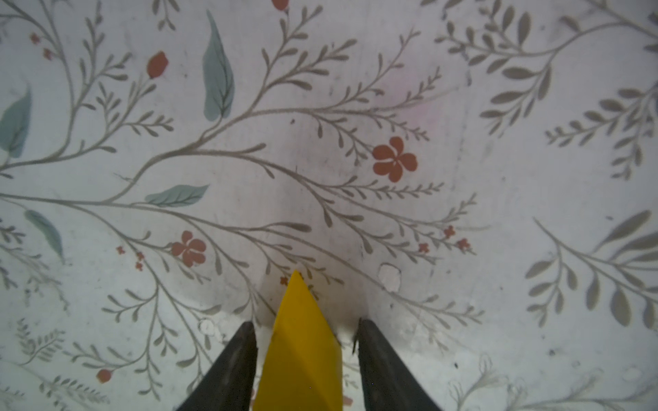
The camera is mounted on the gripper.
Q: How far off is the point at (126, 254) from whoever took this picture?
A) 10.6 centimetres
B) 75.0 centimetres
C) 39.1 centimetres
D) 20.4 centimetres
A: A) 10.6 centimetres
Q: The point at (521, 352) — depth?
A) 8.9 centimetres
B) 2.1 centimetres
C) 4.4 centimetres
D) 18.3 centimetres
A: A) 8.9 centimetres
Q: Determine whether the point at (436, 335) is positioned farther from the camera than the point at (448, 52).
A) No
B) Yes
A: B) Yes
